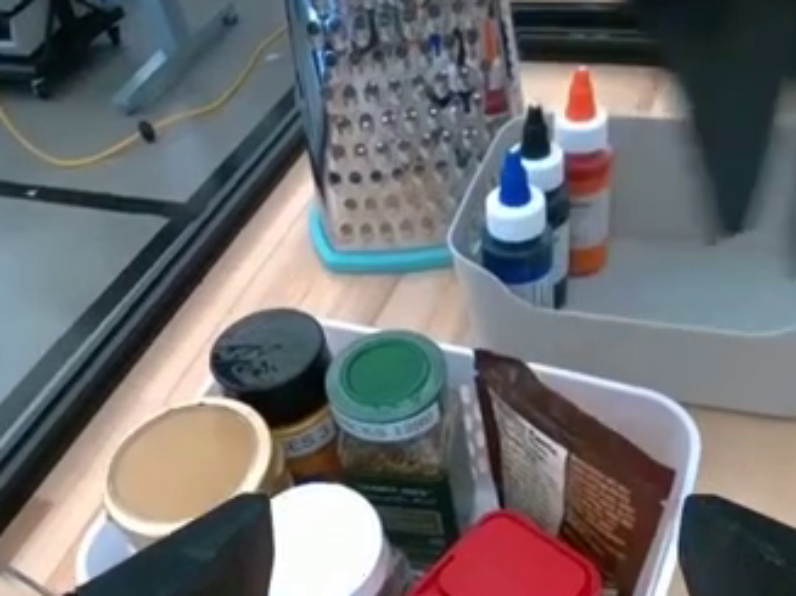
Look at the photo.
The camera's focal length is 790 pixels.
Along the horizontal axis of the image, is the white bin at column 634, row 412 left or right of the dark-lidded jar at column 271, row 356?
Answer: Right
In the wrist camera image, does the white bin at column 634, row 412 need to be moved right or left to be at the white-lidded jar at column 337, row 582?
Answer: Left
what vertical direction in the picture gets the gripper away from the white-lidded jar at column 337, row 582, down or up?
Answer: Up
For reaching the dark-lidded jar at column 271, row 356, does the white-lidded jar at column 337, row 582 go up or down in the picture?
Answer: Up
Should the white-lidded jar at column 337, row 582 go down or up in the frame in order to reach the white bin at column 634, row 412?
Answer: Up
